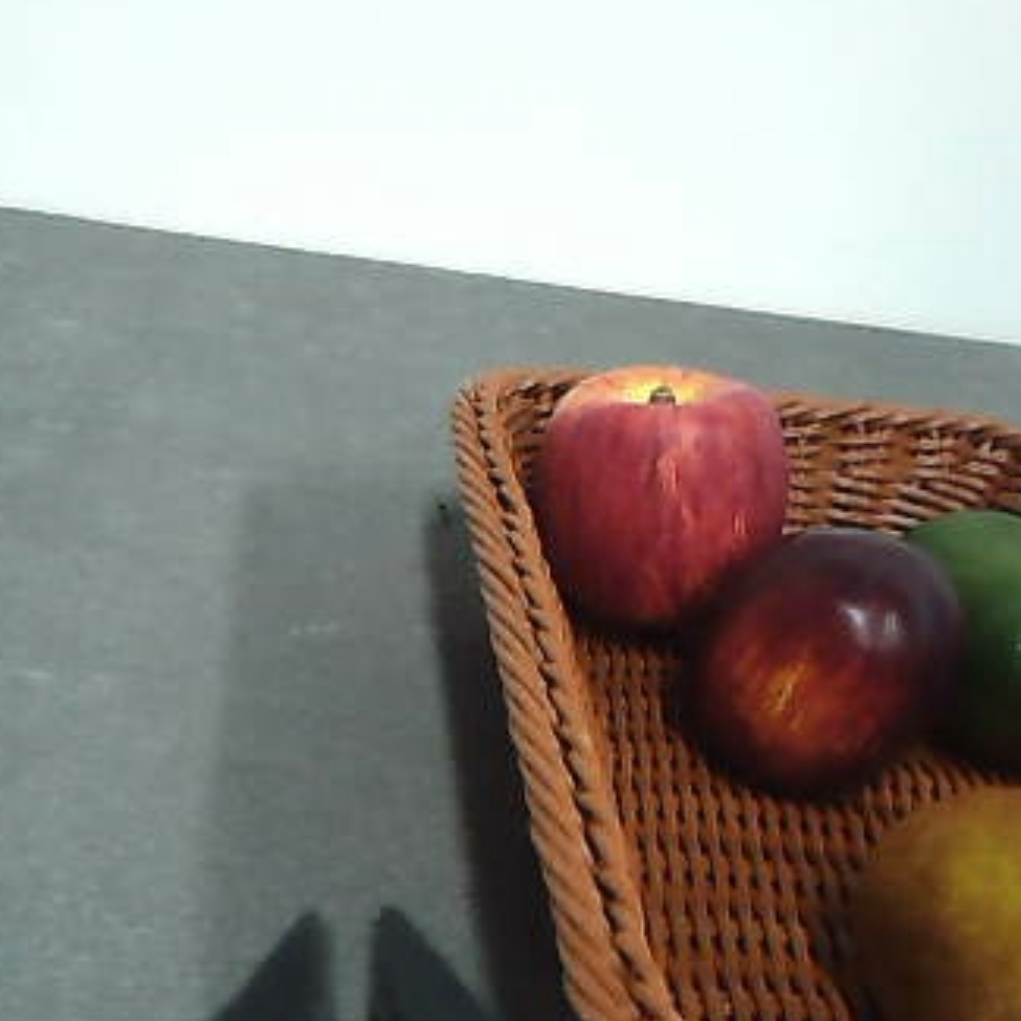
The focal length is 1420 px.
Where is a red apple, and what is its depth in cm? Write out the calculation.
Pixel: (661, 475)
Edges: (659, 365), (659, 626)
Size in pixels = 626 - 365 = 261 px
Physical size: about 7.3 cm
Depth = focal length * physical size / size in pixels = 1420 * 7.3 / 261 = 39.7 cm
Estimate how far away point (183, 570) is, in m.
0.423
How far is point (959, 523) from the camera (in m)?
0.383
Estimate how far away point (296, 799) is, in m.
0.337
